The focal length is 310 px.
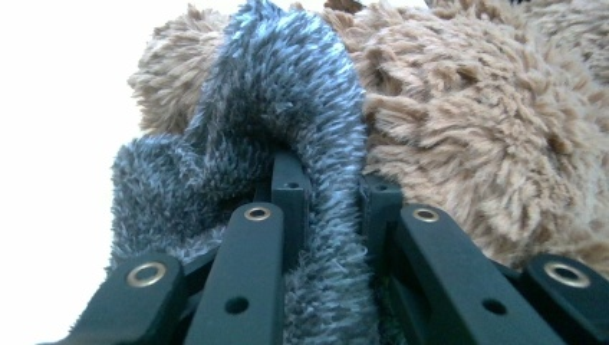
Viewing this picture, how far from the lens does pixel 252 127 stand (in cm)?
10.4

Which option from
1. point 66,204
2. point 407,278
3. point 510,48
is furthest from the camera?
point 66,204

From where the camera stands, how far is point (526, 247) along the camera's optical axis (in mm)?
91

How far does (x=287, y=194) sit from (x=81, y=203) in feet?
0.457

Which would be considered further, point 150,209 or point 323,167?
point 150,209

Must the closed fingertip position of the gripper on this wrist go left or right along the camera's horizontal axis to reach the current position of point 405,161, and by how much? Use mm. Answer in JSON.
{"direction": "right", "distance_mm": 25}

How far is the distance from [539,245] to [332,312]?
65mm

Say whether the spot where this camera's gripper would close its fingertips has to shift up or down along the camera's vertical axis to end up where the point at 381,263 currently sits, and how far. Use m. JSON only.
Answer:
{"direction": "down", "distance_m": 0.030}

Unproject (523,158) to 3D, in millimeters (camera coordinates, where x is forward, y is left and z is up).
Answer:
(90, -64, 4)

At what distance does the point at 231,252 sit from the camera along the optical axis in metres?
0.064

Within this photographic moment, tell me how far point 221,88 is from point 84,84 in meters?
0.153

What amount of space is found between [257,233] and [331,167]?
31mm

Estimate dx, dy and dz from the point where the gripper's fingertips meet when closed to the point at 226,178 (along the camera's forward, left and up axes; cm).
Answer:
(0.3, 3.3, -0.7)

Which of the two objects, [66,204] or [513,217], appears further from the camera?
[66,204]

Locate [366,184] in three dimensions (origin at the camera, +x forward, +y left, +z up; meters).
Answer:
(0.087, -0.017, -0.003)

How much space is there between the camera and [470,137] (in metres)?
0.090

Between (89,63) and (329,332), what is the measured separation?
227 millimetres

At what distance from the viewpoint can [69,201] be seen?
162 millimetres

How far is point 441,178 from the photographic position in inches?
3.59

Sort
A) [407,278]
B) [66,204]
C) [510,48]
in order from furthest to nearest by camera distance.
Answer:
[66,204]
[510,48]
[407,278]

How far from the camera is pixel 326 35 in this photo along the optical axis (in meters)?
0.096

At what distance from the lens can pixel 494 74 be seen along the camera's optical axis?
0.309 feet

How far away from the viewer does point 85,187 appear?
16.8 centimetres

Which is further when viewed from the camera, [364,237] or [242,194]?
[242,194]

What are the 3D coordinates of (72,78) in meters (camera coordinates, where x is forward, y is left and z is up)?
(0.198, 0.149, 0.061)

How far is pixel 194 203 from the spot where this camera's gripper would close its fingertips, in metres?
0.050

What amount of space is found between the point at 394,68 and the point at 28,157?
193 millimetres
